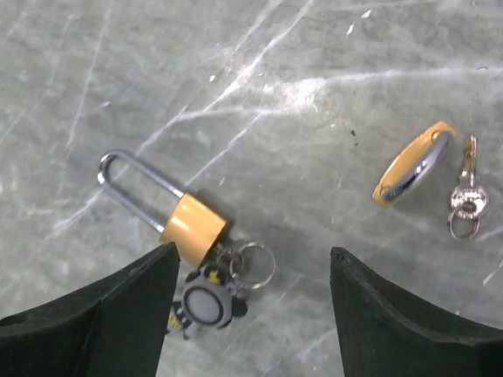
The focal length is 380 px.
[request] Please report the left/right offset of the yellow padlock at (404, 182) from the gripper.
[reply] Right by 0.048 m
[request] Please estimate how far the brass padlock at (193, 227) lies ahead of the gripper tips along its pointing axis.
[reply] 0.029 m
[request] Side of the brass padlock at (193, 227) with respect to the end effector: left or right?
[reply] Left
